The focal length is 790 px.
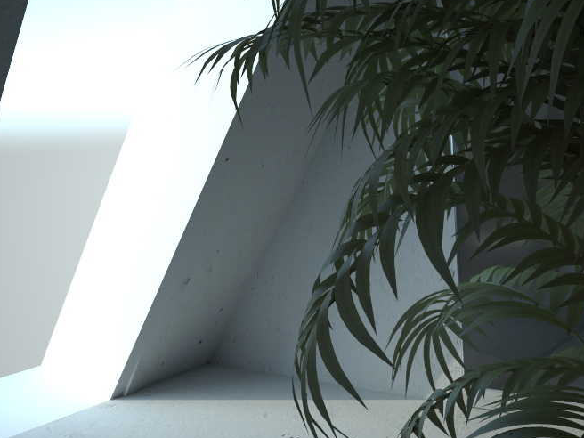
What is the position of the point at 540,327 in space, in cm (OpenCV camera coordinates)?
(65, 28, 204)

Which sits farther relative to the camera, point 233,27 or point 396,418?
point 396,418

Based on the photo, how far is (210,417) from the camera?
2287 millimetres

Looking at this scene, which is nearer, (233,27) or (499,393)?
(233,27)

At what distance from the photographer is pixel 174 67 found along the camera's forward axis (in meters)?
2.15

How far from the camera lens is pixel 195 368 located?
281cm

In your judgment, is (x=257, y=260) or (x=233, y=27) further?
(x=257, y=260)

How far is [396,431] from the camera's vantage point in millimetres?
2062

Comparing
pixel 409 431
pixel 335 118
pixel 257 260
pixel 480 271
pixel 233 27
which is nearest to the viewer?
pixel 409 431

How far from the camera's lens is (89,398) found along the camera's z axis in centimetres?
252

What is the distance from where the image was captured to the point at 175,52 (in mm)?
2142

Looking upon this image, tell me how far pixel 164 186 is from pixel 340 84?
59 cm

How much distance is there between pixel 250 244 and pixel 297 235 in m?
0.15

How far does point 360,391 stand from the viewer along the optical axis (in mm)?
2409

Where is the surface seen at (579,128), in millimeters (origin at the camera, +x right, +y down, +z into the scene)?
(244, -77, 663)

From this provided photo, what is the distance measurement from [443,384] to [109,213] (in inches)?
43.9

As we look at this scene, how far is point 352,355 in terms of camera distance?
2442 millimetres

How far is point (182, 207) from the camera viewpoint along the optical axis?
2.20 meters

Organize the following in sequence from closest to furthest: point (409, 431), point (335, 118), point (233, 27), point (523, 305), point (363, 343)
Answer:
point (363, 343) < point (409, 431) < point (523, 305) < point (233, 27) < point (335, 118)

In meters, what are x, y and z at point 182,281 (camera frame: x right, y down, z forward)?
(-0.33, 0.19, 2.38)

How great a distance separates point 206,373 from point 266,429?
2.03 feet

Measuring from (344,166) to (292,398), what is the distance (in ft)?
2.36

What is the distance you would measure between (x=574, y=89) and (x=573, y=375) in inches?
11.3
